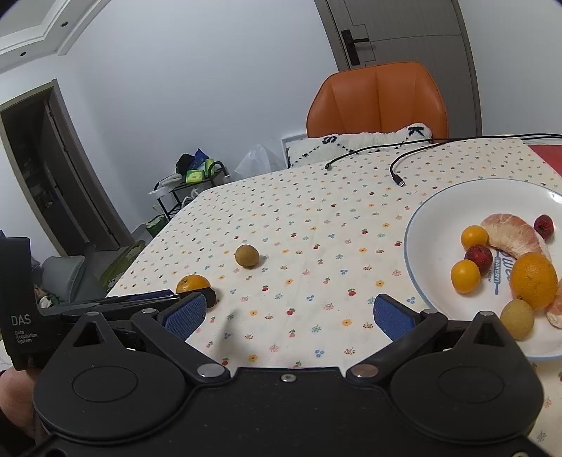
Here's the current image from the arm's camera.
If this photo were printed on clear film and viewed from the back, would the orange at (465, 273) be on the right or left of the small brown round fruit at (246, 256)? Left.
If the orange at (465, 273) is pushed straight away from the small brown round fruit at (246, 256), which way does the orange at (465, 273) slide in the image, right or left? Right.
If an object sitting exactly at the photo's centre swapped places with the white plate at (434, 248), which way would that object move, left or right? Right.
